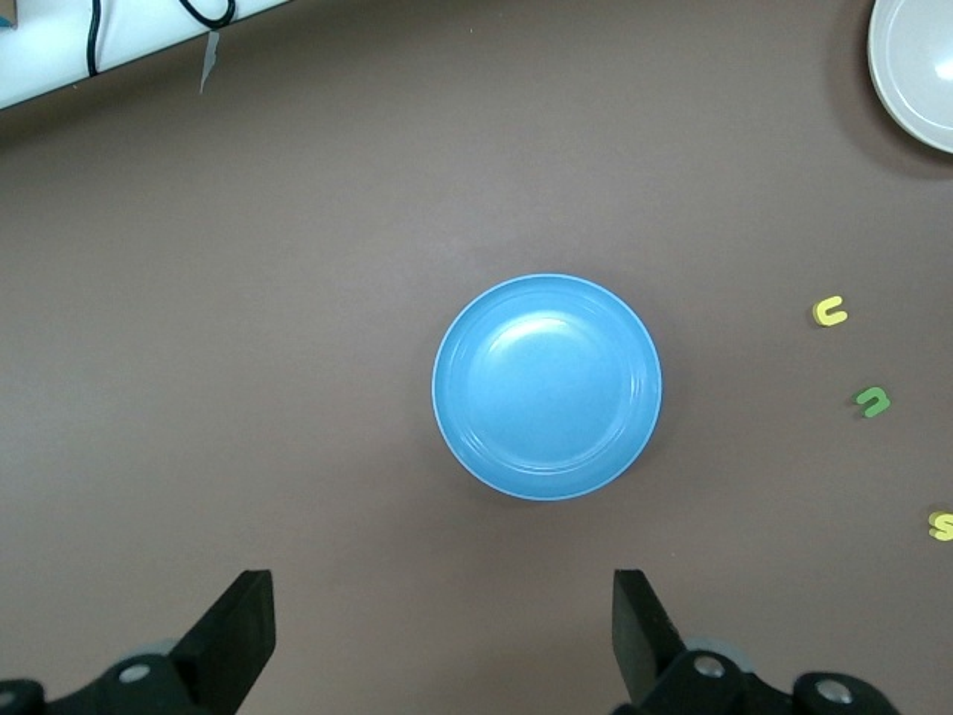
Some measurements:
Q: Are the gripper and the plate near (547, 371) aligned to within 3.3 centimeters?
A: No
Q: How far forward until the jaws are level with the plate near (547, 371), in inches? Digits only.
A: 14.1
